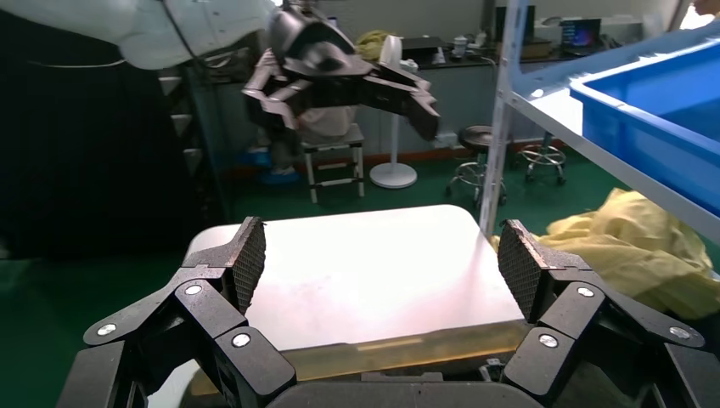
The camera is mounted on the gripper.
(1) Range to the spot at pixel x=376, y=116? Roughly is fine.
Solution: Roughly 9ft.
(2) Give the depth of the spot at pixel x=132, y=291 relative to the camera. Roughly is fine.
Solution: Around 6ft.
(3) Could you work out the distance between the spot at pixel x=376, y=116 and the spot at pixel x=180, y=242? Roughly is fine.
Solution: I'd say 5ft.
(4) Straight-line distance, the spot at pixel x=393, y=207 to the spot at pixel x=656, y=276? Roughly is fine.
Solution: About 6ft.
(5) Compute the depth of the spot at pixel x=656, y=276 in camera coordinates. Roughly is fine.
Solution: Roughly 2ft.
